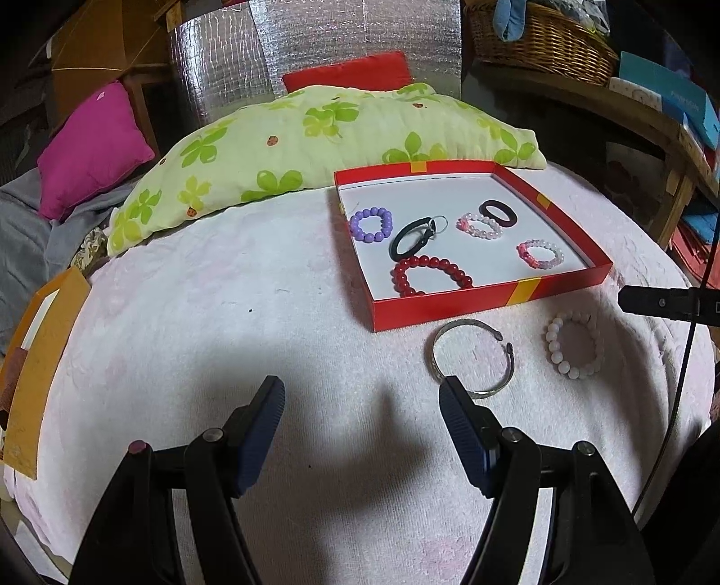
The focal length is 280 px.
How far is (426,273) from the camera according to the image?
0.775 feet

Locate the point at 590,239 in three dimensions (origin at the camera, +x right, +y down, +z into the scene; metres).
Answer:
(0.261, -0.079, 0.224)

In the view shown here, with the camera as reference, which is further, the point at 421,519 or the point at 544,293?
the point at 544,293

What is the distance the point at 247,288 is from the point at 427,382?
190 mm

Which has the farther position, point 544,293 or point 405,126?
point 405,126

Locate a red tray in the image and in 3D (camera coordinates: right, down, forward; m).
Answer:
(450, 307), at (0.067, -0.001, 0.195)

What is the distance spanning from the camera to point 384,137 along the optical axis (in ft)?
1.244

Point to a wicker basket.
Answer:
(544, 41)

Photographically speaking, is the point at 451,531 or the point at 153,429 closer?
the point at 451,531

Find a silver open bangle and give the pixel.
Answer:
(470, 357)

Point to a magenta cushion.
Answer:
[94,144]

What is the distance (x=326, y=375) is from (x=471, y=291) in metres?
0.119

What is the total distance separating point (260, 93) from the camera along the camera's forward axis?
694 mm

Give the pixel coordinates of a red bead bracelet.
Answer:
(430, 275)

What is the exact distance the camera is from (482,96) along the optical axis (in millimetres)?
757

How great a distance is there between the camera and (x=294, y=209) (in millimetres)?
358

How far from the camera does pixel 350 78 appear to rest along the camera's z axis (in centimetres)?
65.0

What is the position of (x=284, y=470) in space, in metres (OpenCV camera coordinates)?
(-0.047, 0.100, 0.145)

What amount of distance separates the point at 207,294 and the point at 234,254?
65mm

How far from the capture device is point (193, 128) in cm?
71.6

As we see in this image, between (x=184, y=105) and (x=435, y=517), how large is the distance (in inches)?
47.24

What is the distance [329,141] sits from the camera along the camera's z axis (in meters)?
0.374

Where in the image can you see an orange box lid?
[41,360]
